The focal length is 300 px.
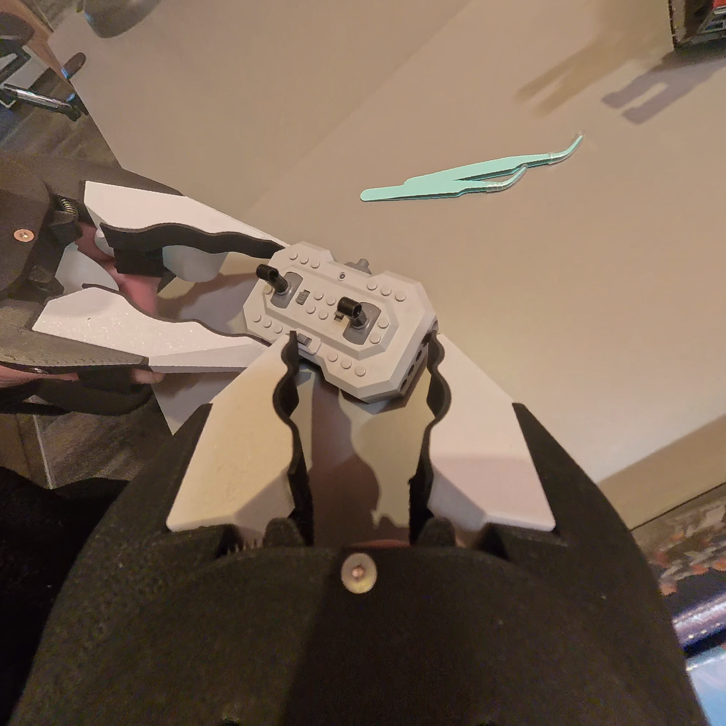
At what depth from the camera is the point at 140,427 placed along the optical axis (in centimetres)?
147.1

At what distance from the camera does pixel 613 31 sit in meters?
0.184

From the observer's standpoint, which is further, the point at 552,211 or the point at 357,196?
the point at 357,196

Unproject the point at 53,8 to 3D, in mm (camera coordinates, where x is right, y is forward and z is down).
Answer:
(-2976, 2933, -3417)

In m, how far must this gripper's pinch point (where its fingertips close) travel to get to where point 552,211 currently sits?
0.125

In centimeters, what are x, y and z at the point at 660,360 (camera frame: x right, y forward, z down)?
(13.3, 13.6, -0.1)

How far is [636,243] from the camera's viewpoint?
5.95 inches

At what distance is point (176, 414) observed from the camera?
0.210m

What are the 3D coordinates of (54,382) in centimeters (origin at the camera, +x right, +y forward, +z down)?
(-87.9, 86.8, 5.7)

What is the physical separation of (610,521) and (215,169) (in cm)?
54.1

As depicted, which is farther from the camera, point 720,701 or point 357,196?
point 357,196

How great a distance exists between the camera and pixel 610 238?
15.5cm

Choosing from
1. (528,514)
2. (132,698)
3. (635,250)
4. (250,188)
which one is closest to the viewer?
(132,698)

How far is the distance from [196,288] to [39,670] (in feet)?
0.767

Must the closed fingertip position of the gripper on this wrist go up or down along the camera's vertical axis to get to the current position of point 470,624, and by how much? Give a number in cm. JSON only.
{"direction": "down", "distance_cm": 5.3}

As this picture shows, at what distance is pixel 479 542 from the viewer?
6.5 cm

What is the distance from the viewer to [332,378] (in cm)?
15.1

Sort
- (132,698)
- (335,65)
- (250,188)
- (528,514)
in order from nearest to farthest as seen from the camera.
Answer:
(132,698)
(528,514)
(250,188)
(335,65)

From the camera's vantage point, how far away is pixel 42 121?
2571 mm

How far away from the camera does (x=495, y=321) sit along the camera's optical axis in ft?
0.532

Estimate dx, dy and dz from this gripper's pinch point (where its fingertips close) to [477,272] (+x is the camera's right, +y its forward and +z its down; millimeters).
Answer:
(64, 20, -37)

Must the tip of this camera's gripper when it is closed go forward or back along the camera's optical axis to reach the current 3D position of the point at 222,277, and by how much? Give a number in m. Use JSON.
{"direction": "forward", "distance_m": 0.078}

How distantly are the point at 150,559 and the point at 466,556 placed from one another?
2.19 inches

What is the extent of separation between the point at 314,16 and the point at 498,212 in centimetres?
41.8

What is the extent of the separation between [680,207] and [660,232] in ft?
0.053

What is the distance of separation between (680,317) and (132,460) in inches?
73.15
